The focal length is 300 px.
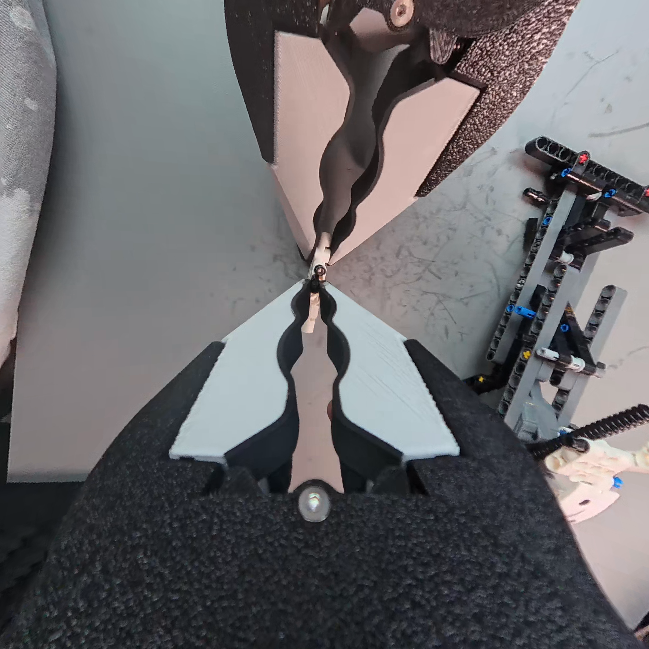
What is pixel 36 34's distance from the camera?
0.115 m

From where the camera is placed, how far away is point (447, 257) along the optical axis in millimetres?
188

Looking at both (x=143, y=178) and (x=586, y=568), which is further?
(x=143, y=178)

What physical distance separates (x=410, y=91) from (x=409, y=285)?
11.4cm

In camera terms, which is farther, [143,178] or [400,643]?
[143,178]

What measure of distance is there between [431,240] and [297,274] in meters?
0.086

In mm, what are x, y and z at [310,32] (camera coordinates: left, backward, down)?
(4, -80, -83)

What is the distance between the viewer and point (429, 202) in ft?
0.579

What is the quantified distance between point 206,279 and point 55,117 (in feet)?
0.354

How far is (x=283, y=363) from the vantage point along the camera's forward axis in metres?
0.090

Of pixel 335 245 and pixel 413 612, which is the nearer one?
pixel 413 612

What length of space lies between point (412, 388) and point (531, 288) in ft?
0.490

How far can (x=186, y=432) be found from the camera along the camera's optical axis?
6.8cm

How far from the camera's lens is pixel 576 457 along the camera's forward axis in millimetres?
136

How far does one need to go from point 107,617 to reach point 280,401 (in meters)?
0.044

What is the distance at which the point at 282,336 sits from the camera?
97 millimetres

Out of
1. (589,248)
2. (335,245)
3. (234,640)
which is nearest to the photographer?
(234,640)

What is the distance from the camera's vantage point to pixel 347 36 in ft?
0.358

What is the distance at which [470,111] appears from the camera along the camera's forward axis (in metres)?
0.096

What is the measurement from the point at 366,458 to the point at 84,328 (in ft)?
0.624

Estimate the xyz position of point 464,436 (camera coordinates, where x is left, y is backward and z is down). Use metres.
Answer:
(-0.032, -0.069, 0.025)

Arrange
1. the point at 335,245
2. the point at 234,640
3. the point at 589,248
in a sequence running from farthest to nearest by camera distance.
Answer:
the point at 589,248
the point at 335,245
the point at 234,640

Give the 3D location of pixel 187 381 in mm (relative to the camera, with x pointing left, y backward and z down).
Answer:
(38, -80, 15)
